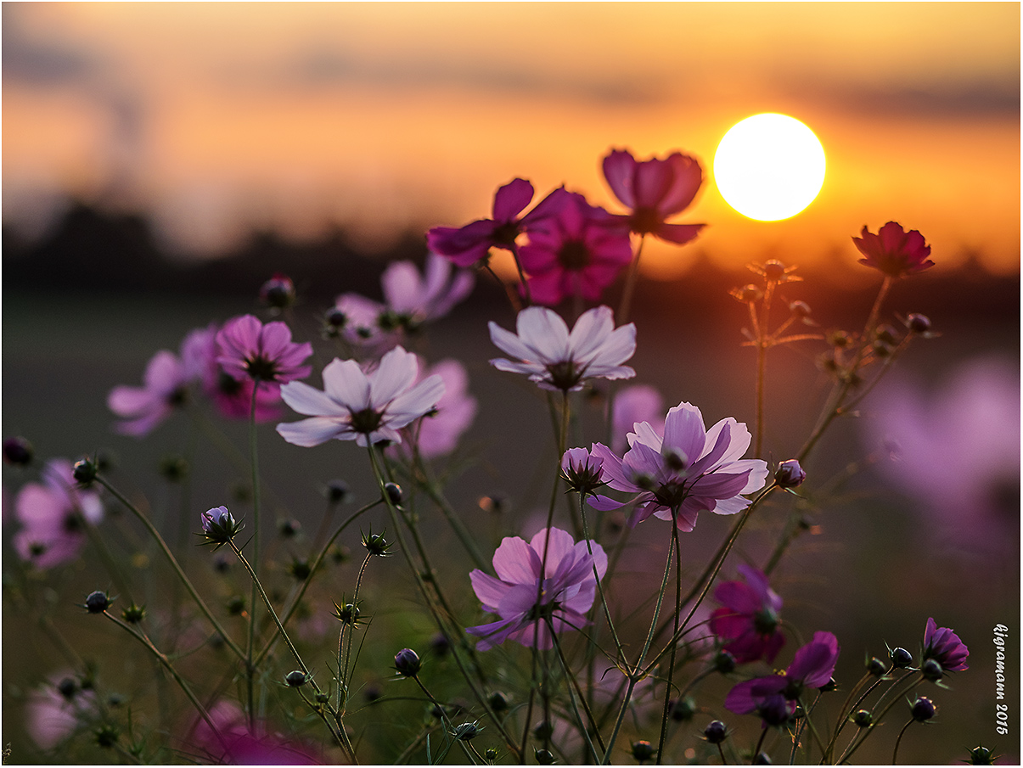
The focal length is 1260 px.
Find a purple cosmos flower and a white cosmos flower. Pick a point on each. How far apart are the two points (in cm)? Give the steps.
Purple cosmos flower: pixel (685, 468), depth ≈ 52.2 cm
White cosmos flower: pixel (361, 402), depth ≈ 55.6 cm
Offset across the image ≈ 14.1 cm
Depth offset = 55.6 − 52.2 = 3.4 cm
Straight-line distance = √(offset across the image² + depth offset²) = √(14.1² + 3.4²) = 14.5 cm
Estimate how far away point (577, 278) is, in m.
0.695
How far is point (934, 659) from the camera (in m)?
0.537
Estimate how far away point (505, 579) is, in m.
0.545
